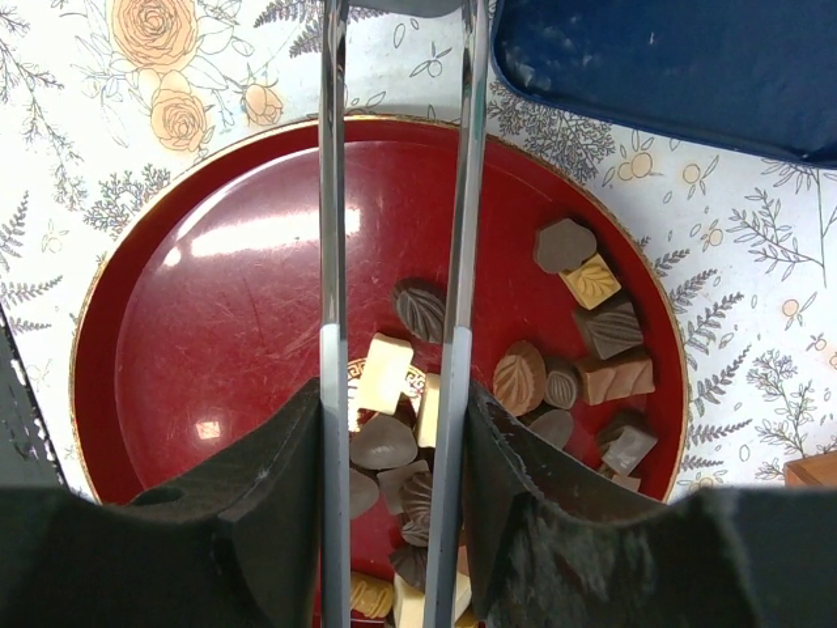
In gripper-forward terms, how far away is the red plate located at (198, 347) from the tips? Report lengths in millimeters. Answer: 93 mm along the approach axis.
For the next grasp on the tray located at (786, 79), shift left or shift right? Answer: Easy: right.
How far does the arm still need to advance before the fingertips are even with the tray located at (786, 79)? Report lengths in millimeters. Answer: I'd say 158 mm.
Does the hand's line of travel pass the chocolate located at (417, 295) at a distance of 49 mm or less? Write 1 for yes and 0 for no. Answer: 0
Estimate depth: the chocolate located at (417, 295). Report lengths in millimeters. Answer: The camera is 265 mm from the chocolate located at (417, 295).
